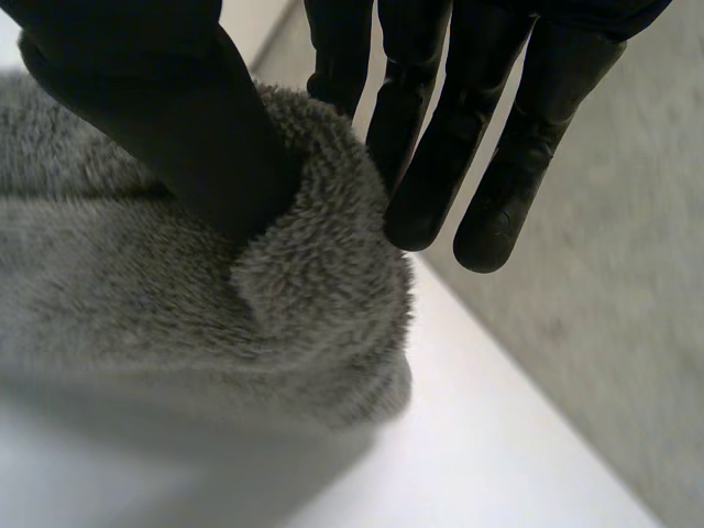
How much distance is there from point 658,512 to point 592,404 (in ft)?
0.430

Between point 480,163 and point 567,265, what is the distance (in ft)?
0.630

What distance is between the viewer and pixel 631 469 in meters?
0.520

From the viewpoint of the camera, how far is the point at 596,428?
0.543 metres

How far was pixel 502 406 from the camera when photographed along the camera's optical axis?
45.8 cm

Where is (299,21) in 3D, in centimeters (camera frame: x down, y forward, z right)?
(-47.9, 86.3, -9.7)

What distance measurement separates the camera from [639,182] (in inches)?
20.84

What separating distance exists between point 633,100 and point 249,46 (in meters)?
0.695

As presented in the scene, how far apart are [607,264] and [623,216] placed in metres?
0.063

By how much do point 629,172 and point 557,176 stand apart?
0.274 ft

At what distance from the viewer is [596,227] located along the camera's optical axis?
553 millimetres

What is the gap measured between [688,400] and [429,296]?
1.036 ft

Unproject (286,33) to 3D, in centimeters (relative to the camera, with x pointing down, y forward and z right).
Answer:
(-46.5, 88.4, -12.6)

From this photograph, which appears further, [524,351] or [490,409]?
[524,351]

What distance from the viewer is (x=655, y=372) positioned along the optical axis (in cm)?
51.2

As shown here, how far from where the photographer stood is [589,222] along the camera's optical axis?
558mm

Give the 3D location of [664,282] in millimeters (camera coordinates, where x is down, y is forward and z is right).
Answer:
(26, 510, 377)

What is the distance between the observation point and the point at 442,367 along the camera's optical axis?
0.436 m

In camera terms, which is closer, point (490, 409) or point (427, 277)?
point (490, 409)

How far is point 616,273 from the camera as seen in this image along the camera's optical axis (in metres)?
0.539
